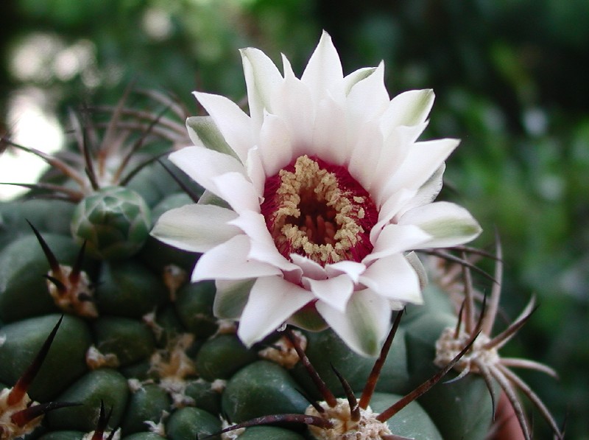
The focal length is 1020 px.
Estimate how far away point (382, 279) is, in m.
0.129
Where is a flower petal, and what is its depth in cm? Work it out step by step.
Location: (293, 111)
Opposite edges: (285, 57), (304, 153)
Size in the image = √((304 − 285)² + (153 − 57)²) = 98 px
Actual size ≈ 1.4 cm
Depth = focal length × actual size / size in the image = 1020 × 1.4 / 98 = 14.6 cm
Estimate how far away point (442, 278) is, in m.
0.188
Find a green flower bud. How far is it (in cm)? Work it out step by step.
Location: (112, 222)
Opposite edges: (71, 227), (150, 219)
Size in the image = √((150 − 71)² + (227 − 219)²) = 79 px
Actual size ≈ 1.2 cm
Depth = focal length × actual size / size in the image = 1020 × 1.2 / 79 = 15.5 cm
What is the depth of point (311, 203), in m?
0.151
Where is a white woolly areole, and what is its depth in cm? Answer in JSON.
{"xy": [470, 357], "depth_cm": 15.4}
